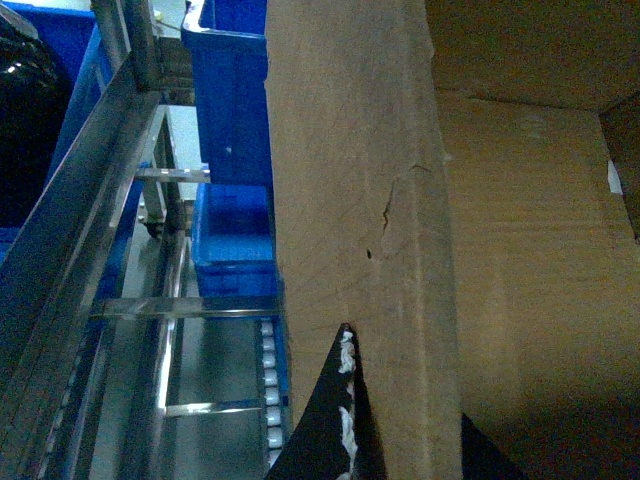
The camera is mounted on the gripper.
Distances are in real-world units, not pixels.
Question: What distance is there between the spot at pixel (322, 281) and the spot at pixel (483, 233)?
Answer: Straight-line distance, the spot at pixel (322, 281) to the spot at pixel (483, 233): 0.202 m.

Question: which is nearer, the spot at pixel (408, 437) or the spot at pixel (615, 119)
Answer: In the depth comparison of the spot at pixel (408, 437) and the spot at pixel (615, 119), the closer one is the spot at pixel (408, 437).

Question: does the spot at pixel (226, 129) exceed 0.89 m in distance from the camera
Answer yes or no.
Answer: No.

Question: distance camera the spot at pixel (569, 242)
Answer: The spot at pixel (569, 242) lies at roughly 0.307 m from the camera.

Question: i need the depth for the spot at pixel (588, 416)
Answer: The camera depth at the spot at pixel (588, 416) is 0.273 m.

Question: How do the spot at pixel (322, 281) and the spot at pixel (483, 233) compare, which is closer to the camera?
Answer: For the spot at pixel (322, 281) versus the spot at pixel (483, 233), closer to the camera is the spot at pixel (322, 281).

